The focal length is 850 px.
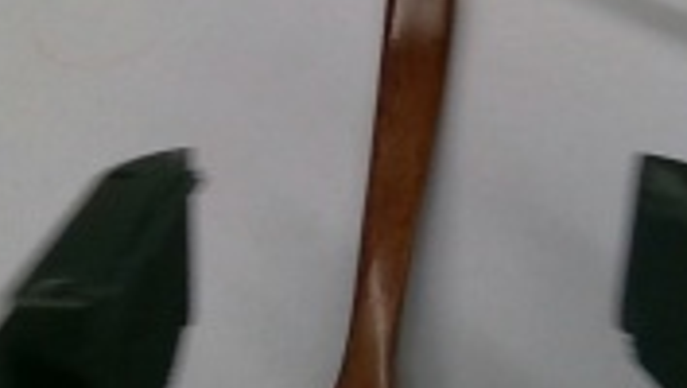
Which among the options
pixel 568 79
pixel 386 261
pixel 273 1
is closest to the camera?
pixel 386 261

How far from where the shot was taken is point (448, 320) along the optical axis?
0.152 metres

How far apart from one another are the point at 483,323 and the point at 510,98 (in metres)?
0.051

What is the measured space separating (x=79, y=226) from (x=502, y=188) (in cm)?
10.3

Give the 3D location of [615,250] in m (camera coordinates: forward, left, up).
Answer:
(0.155, -0.049, -0.010)

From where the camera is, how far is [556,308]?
0.495 ft

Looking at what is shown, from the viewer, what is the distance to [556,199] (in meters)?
0.163

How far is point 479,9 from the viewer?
0.191m

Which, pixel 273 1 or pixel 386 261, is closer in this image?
pixel 386 261

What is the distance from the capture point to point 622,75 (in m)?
0.176

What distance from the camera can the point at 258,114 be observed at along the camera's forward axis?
0.602ft

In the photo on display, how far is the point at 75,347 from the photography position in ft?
0.216

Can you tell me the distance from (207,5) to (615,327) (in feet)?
0.392

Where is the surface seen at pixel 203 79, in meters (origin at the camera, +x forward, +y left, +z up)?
(0.191, 0.032, 0.026)

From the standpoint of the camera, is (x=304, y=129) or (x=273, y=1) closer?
(x=304, y=129)

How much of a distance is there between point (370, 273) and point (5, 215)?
81mm

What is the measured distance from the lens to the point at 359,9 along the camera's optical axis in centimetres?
19.6

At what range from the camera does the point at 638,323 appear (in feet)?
0.314

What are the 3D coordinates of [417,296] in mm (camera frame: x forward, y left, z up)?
(155, -13, -18)

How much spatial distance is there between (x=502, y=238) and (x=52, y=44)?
0.119 m

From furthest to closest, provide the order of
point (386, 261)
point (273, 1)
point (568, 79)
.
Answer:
point (273, 1) → point (568, 79) → point (386, 261)

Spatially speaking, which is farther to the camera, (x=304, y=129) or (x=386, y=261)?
(x=304, y=129)

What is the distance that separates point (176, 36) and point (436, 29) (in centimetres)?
6.3
